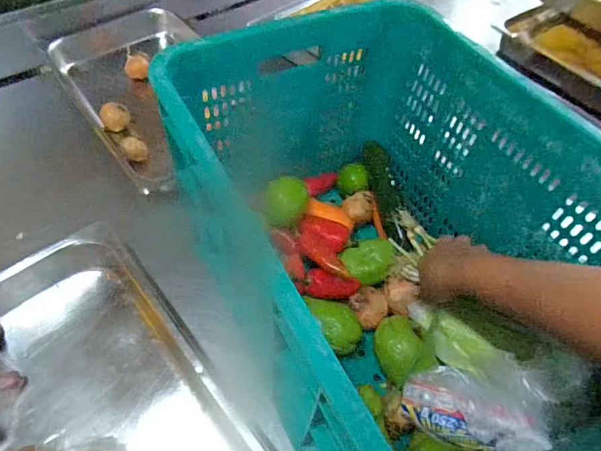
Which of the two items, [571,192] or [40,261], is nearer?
[571,192]

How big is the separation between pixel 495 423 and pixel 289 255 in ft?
0.961

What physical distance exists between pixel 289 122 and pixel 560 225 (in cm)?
34.8

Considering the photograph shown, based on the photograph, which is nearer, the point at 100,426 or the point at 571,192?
the point at 571,192

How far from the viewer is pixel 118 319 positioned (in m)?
0.574

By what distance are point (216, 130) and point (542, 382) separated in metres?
0.447

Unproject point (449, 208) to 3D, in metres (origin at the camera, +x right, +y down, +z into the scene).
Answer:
(0.199, -0.023, 0.572)

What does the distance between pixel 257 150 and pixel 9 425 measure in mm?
472

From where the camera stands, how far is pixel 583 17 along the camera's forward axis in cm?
85.6

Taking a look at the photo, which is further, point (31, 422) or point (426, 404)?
point (31, 422)

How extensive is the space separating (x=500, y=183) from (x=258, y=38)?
0.319m

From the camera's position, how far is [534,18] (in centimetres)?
93.0

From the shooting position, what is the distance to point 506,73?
441 millimetres

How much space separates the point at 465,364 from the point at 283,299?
229 millimetres

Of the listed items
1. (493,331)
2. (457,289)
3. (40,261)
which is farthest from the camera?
(40,261)

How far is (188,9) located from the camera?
99.7cm

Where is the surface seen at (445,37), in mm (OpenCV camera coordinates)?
(164, -214, 488)

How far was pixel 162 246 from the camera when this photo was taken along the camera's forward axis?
2.069ft

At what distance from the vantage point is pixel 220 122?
519 mm

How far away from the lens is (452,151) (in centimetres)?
53.3

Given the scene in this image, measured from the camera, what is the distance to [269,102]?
54.4 centimetres

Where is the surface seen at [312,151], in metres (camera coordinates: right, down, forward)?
(0.017, -0.114, 0.642)

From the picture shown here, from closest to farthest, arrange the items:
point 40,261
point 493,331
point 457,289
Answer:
point 457,289 → point 493,331 → point 40,261
